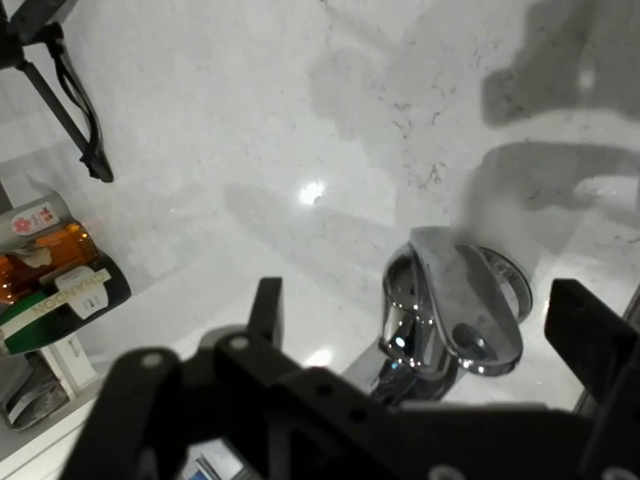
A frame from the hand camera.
Query: Is the surface at (x=521, y=424) further away from the camera than the tap lever at (x=471, y=300)? Write 1 for yes and 0 for no.
Result: 0
Query: the depth at the surface at (x=463, y=53), in millimetres? A rough figure will do. Number only.
Result: 217
Query: Distance from the tap lever at (x=471, y=300) to the surface at (x=213, y=126), in millimetres? A rough figure will do. Number only.
Result: 288
Query: So how far away from us is the surface at (x=85, y=219) in this picture, in millimetres? A rough figure will do. Number only.
Result: 796
Query: Compared to the surface at (x=469, y=356), how much farther from the lens is the surface at (x=406, y=85), in millimetres? A rough figure will do. Number only.
Result: 86
Query: Would you say the surface at (x=213, y=126) sits under 1000 millimeters away from the camera? Write 1 for yes and 0 for no.
Result: 1
Query: Determine whether the surface at (x=270, y=133) is positioned at a distance of less than 200 millimeters from the camera. Write 1 for yes and 0 for no.
Result: 0
